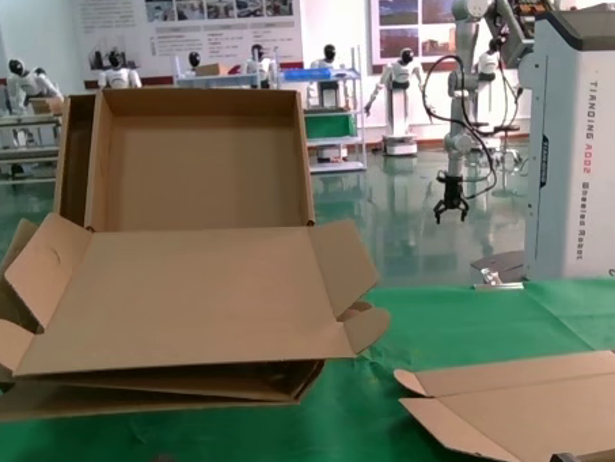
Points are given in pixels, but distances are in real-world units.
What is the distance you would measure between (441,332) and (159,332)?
34.4 centimetres

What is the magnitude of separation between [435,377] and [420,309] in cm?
18.6

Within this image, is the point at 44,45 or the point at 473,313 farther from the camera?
the point at 44,45

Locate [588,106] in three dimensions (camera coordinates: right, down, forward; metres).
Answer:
(0.946, -0.418, 1.751)

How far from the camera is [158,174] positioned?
0.673 m

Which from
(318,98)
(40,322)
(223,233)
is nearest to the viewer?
(40,322)

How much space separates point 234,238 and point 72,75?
614.4 centimetres

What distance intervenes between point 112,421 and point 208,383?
0.443 feet

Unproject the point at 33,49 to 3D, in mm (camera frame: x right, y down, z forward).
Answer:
(-2937, -1944, 5818)

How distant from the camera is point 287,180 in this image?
0.684 meters

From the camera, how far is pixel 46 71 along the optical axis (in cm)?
588.8

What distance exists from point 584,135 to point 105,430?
5.871ft

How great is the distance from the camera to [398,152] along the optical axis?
5980mm

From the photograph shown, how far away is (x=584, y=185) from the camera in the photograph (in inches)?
71.42

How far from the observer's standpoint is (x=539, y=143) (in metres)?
1.932

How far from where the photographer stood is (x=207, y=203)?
66.6 centimetres

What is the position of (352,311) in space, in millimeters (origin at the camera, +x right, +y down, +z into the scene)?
(41, 73, 478)

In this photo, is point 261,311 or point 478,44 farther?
point 478,44

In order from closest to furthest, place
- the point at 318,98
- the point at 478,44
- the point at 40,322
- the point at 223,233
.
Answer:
1. the point at 40,322
2. the point at 223,233
3. the point at 478,44
4. the point at 318,98

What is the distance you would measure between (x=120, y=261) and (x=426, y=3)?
242.19 inches

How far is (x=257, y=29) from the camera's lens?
594.0 cm

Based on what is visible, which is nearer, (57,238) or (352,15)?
(57,238)

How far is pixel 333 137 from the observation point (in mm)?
5173
